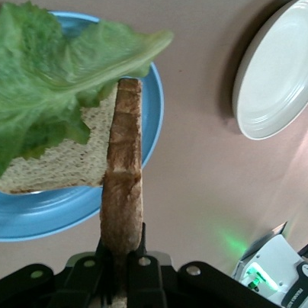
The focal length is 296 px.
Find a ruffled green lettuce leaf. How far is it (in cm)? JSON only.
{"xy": [11, 98], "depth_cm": 17.8}
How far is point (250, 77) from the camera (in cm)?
37.6
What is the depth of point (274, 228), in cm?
81.0
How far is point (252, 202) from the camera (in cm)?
60.8
